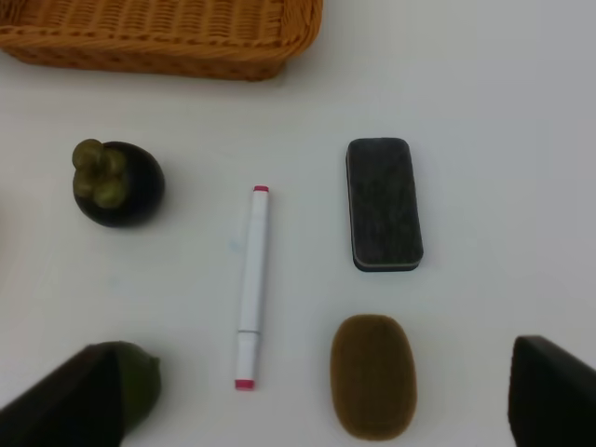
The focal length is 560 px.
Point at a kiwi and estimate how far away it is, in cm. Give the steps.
Position in the image: (372, 375)
Edges: (330, 380), (416, 375)
Size in the image = √((416 − 330)² + (380 − 375)²) = 86 px
Physical size ≈ 5.3 cm
Depth = focal length × physical size ÷ size in the image = 560 × 5.3 ÷ 86 = 34.5 cm
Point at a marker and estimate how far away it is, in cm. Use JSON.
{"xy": [250, 284], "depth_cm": 40.1}
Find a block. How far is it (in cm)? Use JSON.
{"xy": [382, 202], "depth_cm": 42.2}
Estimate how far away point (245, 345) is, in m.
0.38
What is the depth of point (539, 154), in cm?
46.4
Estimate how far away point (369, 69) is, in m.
0.50
